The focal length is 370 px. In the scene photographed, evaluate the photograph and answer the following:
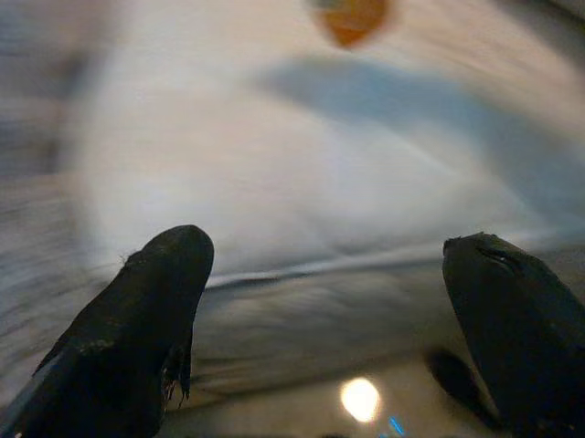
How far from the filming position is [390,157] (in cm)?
31.4

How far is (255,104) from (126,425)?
12.28 inches

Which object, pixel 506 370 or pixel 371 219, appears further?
pixel 371 219

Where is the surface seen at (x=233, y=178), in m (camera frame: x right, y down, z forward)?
(-0.052, -0.033, 0.313)

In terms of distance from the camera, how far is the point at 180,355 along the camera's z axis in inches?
3.12

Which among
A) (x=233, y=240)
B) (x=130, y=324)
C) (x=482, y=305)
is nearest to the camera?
(x=130, y=324)

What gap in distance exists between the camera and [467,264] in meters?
0.09

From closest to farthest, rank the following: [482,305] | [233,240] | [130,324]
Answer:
[130,324]
[482,305]
[233,240]

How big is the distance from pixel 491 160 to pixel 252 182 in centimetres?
20.2

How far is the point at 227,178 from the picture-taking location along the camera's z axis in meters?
0.31

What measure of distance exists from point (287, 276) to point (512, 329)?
25.8cm

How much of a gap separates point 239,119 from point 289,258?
133mm

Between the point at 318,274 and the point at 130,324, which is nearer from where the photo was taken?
the point at 130,324

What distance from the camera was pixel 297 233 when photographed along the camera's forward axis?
1.003ft

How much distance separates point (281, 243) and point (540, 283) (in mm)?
241

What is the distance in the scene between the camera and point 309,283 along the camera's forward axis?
13.16 inches

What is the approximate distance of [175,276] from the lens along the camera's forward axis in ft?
0.26

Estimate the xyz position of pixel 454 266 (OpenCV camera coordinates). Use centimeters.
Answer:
(4.1, 1.3, 9.6)

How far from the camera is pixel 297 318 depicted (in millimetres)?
383

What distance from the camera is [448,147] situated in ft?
1.04

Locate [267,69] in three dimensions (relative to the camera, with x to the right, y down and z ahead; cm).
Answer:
(-2.7, -14.3, 35.9)

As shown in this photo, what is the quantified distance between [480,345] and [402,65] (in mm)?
313

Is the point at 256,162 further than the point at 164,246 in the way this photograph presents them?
Yes
